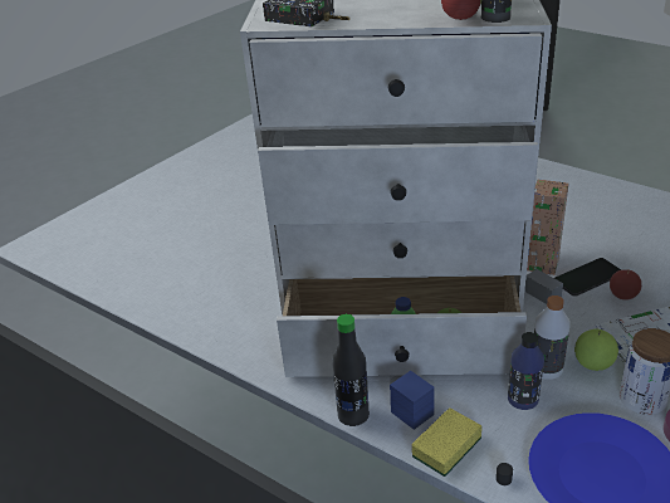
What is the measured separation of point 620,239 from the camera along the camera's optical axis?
1.819 metres

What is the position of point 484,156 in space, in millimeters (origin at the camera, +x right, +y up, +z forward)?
(248, 158, 1247)

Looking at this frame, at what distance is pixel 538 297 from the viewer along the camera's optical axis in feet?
5.395

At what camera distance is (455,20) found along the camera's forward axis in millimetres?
1228

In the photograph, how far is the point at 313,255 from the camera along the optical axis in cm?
145.6

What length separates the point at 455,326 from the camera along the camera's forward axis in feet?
4.552

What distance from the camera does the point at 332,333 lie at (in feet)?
4.650

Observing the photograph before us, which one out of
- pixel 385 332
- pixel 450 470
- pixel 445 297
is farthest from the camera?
pixel 445 297

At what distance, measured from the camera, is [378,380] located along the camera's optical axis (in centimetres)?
147.7

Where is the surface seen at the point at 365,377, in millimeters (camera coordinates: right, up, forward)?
(53, -225, 1336)

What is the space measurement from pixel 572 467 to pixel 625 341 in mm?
357

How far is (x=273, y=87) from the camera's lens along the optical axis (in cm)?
127.0

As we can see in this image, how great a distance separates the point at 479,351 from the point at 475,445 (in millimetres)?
187

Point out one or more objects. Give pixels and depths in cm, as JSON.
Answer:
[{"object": "box", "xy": [547, 225], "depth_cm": 165.4}]

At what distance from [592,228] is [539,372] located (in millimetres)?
663

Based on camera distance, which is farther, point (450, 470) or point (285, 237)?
point (285, 237)

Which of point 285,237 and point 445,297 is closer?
point 285,237

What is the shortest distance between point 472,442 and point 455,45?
67.2cm
